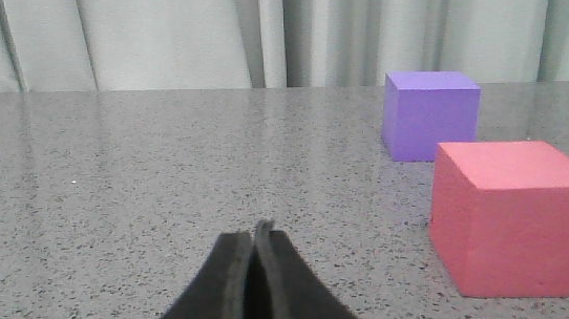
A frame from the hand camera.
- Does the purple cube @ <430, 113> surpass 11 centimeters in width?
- no
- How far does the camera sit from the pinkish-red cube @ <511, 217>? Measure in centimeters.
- approx. 23.7 centimeters
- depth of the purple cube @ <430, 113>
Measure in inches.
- approx. 15.7 inches
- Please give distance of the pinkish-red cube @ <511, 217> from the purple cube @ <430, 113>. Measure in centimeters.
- approx. 17.3 centimeters
